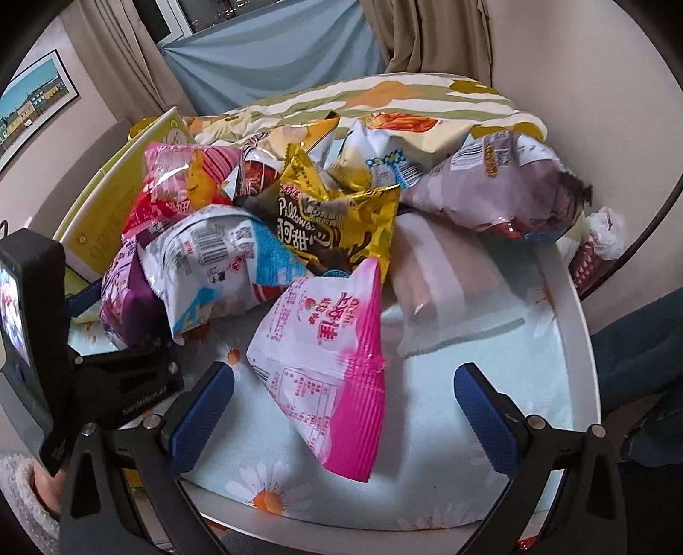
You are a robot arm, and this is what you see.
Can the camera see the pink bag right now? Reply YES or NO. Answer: YES.
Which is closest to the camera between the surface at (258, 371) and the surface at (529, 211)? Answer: The surface at (529, 211).
